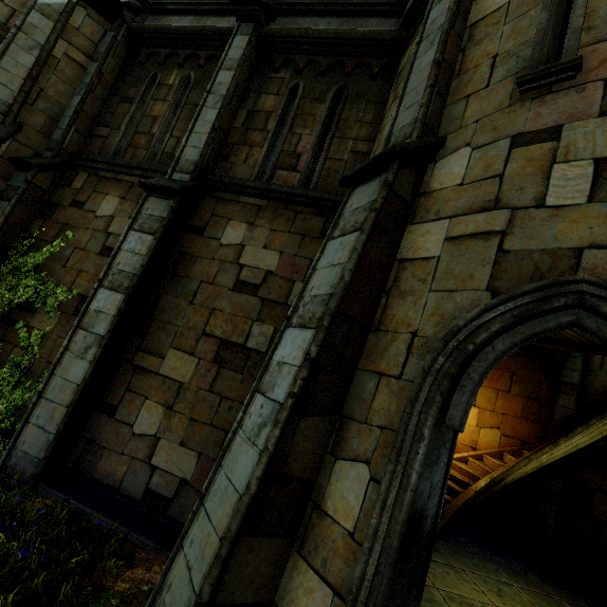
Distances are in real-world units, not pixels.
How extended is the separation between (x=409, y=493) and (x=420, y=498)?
0.68 ft

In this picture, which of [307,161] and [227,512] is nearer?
[227,512]

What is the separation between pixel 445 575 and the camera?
6.31 metres

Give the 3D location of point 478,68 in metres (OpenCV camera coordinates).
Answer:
(2.13, -2.84, 4.11)

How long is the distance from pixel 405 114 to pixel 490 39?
124 centimetres

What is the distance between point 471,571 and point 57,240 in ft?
36.1

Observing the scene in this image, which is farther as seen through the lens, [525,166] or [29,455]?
[29,455]

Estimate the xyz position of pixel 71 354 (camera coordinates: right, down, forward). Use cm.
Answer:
(-371, 83, 553)

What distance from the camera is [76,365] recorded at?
544cm

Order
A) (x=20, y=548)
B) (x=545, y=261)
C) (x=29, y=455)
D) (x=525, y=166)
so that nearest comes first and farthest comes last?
(x=545, y=261) < (x=525, y=166) < (x=20, y=548) < (x=29, y=455)

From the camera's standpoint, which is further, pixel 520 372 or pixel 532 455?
pixel 520 372

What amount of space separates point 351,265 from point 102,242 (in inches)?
231

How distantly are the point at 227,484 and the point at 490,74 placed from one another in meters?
5.27

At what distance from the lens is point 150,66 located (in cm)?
846

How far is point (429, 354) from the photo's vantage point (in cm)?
281

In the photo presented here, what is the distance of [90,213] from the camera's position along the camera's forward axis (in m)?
7.36

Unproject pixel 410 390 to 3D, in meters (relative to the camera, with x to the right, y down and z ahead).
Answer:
(0.90, 0.73, 2.79)

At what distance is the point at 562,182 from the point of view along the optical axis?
284 centimetres

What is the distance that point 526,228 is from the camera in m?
2.85

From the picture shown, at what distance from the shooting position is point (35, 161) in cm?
725

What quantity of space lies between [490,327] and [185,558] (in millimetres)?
3406

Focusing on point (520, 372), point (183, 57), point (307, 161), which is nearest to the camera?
point (307, 161)

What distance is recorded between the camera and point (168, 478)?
4.98 metres
